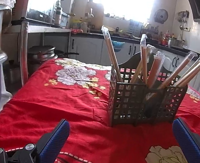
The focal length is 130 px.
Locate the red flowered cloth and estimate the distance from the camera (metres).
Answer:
(57, 99), 0.340 metres

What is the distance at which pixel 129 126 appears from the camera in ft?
0.874

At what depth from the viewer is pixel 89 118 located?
279 mm

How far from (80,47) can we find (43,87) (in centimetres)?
128.1

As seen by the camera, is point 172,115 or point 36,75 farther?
point 36,75

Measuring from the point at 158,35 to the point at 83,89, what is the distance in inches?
84.39

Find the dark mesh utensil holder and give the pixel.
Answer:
[139,103]

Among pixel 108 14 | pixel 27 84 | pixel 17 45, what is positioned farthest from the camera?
pixel 108 14

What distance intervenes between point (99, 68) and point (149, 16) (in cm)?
201.4

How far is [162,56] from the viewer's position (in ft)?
0.566

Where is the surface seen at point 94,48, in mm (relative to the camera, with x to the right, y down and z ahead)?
(-72, -433, 1618)

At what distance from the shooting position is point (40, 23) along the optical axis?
599 mm

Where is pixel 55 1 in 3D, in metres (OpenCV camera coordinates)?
(-0.337, -0.564, 0.729)

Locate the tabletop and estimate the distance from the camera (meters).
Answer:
[86,112], 0.297 meters

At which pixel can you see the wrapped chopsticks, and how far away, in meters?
[144,62], 0.221 meters

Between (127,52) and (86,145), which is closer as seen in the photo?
(86,145)

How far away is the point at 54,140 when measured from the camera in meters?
0.084

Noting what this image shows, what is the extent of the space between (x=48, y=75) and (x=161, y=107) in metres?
0.426

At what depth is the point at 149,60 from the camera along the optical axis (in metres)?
0.295

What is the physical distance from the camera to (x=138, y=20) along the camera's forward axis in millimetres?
2036

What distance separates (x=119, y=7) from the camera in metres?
1.995
